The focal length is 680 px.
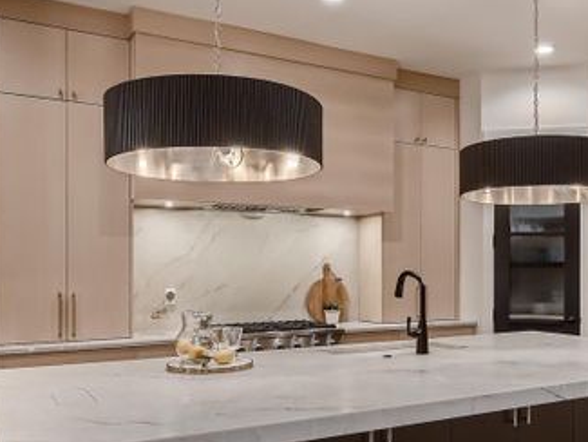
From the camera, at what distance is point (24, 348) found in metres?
3.63

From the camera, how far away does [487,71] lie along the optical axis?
495 cm

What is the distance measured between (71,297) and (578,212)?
3.31 metres

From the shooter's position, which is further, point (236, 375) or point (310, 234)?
point (310, 234)

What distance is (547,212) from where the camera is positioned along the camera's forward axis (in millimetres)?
4742

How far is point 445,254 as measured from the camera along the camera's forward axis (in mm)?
4907

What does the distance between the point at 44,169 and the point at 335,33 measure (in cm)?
185

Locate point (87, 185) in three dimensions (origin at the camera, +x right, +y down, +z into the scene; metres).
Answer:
(-1.09, -0.17, 3.97)

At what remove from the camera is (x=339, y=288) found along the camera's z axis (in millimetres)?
4731

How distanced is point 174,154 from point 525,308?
3.26 m

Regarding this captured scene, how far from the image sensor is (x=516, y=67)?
482cm

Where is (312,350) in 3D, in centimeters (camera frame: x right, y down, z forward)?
(9, 54, 281)

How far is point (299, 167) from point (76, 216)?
1.95 meters

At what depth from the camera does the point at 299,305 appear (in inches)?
190

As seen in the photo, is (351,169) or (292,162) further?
(351,169)

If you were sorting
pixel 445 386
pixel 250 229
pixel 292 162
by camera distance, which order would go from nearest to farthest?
pixel 445 386
pixel 292 162
pixel 250 229

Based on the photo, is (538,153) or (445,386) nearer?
(445,386)

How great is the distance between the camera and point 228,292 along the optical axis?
4.60 meters

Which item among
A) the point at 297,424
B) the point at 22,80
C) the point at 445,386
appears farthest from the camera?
the point at 22,80

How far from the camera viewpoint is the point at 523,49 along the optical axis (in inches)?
176

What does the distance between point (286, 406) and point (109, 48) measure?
295 centimetres

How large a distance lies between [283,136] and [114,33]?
98.9 inches

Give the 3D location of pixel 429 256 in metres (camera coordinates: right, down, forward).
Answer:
(1.00, 0.26, 4.86)
